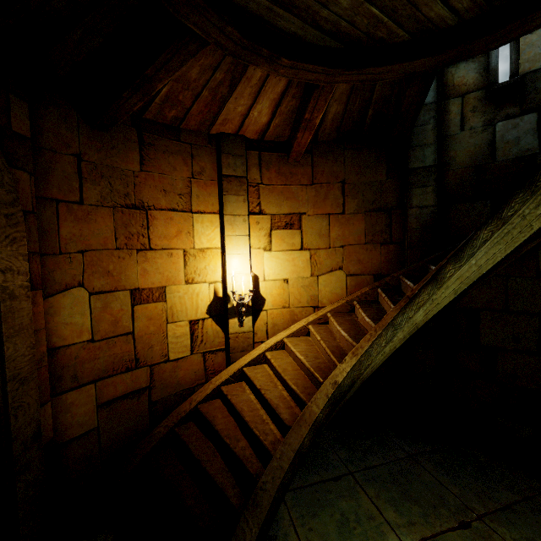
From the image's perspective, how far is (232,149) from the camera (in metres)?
5.01

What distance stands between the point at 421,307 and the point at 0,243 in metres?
4.44

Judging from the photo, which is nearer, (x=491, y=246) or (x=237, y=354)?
(x=491, y=246)

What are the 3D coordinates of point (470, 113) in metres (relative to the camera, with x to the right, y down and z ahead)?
(3.44, -2.70, 4.66)

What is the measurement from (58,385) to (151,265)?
200 centimetres

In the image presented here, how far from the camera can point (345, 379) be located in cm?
297

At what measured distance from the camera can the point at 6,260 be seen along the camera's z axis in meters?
2.87

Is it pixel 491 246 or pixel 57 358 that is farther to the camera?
pixel 57 358

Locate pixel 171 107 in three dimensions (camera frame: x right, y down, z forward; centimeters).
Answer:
(-150, -246, 410)

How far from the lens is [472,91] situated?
4625 millimetres

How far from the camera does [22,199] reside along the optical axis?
314 centimetres

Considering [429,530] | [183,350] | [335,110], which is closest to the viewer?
[429,530]

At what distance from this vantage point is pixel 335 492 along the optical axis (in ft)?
12.6

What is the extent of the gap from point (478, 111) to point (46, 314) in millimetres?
7238

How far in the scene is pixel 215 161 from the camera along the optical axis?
16.5 feet

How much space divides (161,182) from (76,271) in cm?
192

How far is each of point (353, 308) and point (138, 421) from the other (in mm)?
4152

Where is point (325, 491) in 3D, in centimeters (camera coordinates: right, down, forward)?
(78, 315, 386)

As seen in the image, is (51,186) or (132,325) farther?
(132,325)

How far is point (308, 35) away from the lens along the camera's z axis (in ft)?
8.29

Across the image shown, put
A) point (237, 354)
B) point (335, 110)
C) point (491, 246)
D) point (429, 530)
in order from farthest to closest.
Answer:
point (237, 354)
point (335, 110)
point (429, 530)
point (491, 246)

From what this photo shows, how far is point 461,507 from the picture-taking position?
3.54 m

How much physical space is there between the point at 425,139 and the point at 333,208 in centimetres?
198
